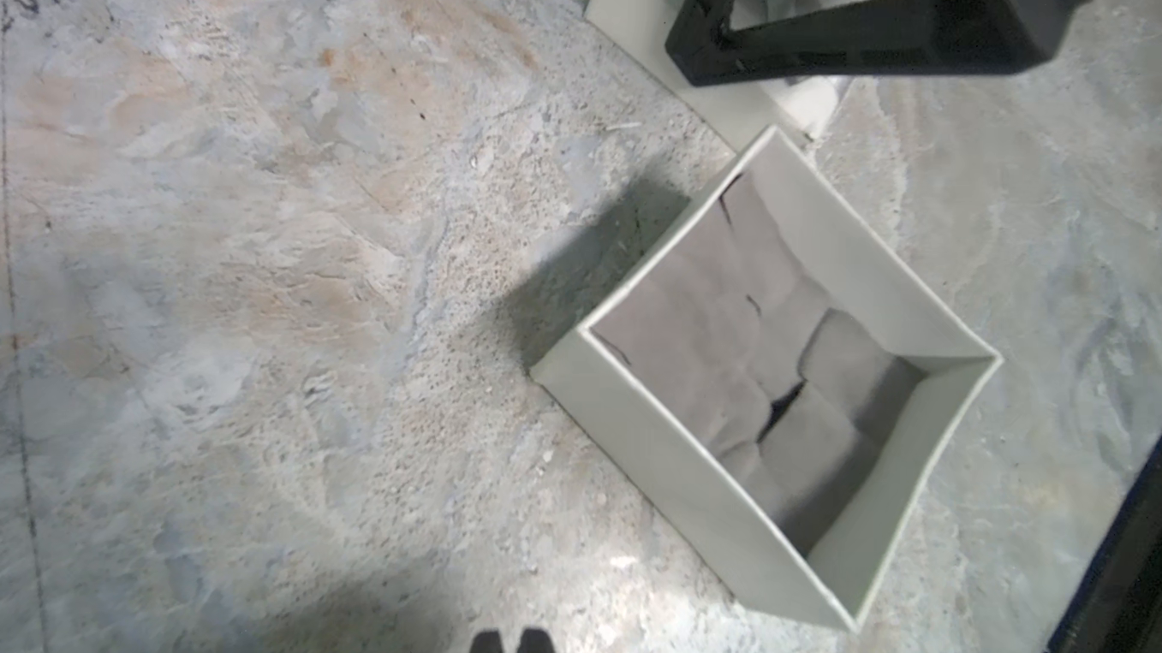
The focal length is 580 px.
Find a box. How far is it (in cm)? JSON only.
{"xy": [822, 588], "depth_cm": 10.3}
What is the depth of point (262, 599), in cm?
11.1
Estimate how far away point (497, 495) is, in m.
0.13
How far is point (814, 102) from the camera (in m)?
0.17
